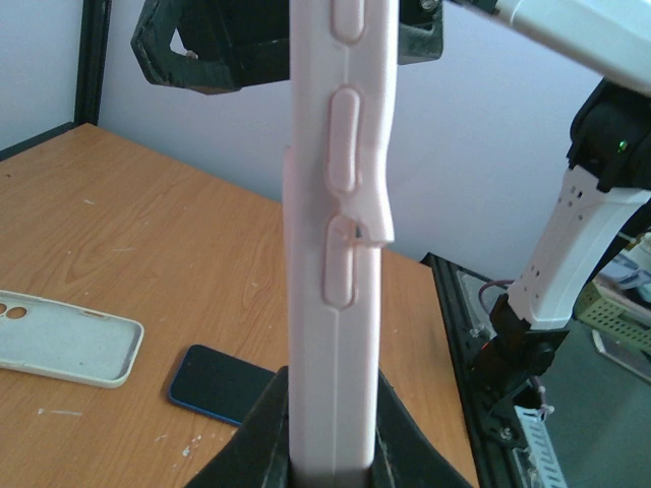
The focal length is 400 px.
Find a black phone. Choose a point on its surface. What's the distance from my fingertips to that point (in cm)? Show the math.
Where the fingertips would meet: pixel (327, 390), depth: about 9.5 cm
Black phone: pixel (218, 385), depth: about 40.2 cm
Forward = object depth - fingertip depth = 40.2 - 9.5 = 30.7 cm
Right of the fingertips: about -10.7 cm
Down from the fingertips: about 10.8 cm
Total distance = sqrt(forward^2 + right^2 + down^2) = sqrt(30.7^2 + (-10.7)^2 + 10.8^2) = 34.3 cm
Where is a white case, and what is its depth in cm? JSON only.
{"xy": [62, 341], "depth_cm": 37.6}
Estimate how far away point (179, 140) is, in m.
0.752
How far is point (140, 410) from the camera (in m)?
0.361
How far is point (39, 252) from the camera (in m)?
0.448
